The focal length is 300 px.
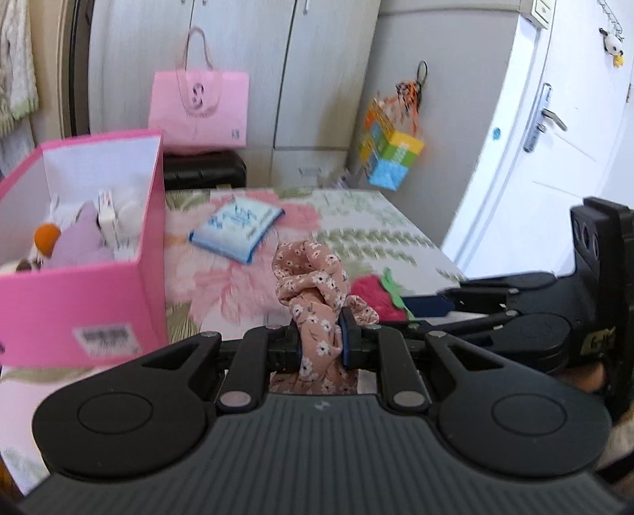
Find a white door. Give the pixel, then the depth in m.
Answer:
(555, 131), 0.658 m

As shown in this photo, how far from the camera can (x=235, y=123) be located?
0.844 meters

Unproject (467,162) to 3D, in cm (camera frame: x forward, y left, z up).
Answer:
(69.5, -39.1, 21.8)

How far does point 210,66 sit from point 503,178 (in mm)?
986

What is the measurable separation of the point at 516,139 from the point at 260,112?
86.1 cm

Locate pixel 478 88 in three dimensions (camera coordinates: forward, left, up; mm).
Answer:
(617, -415, 409)

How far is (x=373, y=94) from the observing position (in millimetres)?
1077

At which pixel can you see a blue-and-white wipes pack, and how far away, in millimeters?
(238, 228), 351 millimeters

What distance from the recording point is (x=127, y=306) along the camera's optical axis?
0.158 m

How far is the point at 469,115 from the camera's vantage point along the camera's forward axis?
0.663 m

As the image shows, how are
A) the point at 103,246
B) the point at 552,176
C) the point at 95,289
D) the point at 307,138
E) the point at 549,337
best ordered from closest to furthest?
the point at 549,337 → the point at 95,289 → the point at 103,246 → the point at 552,176 → the point at 307,138

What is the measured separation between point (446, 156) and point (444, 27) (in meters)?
0.430

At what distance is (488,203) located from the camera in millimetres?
758

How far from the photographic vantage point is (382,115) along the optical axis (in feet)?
2.858

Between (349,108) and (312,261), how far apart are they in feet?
3.776

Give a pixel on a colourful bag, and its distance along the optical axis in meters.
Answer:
(390, 153), 0.835 meters

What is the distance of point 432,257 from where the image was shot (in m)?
0.421

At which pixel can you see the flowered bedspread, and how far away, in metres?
(377,234), 0.441 metres

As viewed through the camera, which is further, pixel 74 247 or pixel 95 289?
pixel 74 247

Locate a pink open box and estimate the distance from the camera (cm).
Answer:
(79, 301), 13.9 cm

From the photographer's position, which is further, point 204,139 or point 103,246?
point 204,139

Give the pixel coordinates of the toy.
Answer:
(375,297)

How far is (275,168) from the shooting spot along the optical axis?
1.176m
